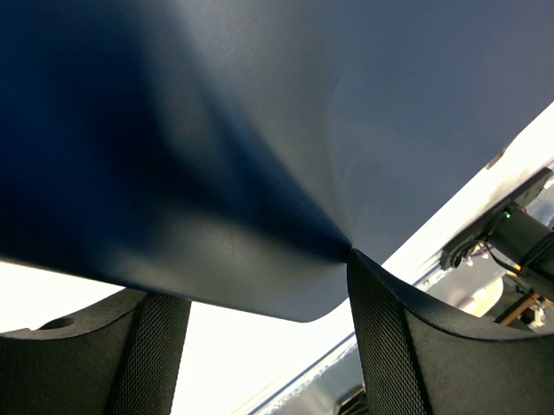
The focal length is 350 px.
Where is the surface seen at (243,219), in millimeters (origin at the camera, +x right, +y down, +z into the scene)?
(-9, 3, 98)

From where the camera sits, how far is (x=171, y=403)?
11.0 cm

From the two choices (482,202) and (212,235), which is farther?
(482,202)

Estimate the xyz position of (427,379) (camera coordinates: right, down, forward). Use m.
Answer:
(0.029, 0.034, 0.067)

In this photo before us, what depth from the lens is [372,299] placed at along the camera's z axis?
0.337 feet

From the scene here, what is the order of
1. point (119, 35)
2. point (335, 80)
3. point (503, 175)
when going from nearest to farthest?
point (119, 35), point (335, 80), point (503, 175)

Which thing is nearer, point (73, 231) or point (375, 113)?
point (73, 231)

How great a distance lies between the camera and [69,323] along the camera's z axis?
0.223 feet

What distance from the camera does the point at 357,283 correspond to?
12.0 cm

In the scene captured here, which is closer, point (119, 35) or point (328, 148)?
point (119, 35)

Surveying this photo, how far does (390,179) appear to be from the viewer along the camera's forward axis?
0.451ft

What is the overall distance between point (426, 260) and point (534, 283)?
12.7 cm

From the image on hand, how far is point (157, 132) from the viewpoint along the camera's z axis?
0.07 m

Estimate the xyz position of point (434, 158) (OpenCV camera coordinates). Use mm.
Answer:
(67, -21, 148)

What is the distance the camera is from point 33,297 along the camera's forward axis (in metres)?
0.15

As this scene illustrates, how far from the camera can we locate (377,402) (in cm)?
9.9

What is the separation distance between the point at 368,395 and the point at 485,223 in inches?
17.57

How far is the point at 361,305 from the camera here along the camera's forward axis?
0.12m

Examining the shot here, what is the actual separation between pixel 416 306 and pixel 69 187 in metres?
0.08

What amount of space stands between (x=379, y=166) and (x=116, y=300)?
0.314ft

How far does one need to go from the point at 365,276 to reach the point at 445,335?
0.172ft

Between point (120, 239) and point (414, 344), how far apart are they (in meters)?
0.07

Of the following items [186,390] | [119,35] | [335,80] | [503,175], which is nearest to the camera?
[119,35]
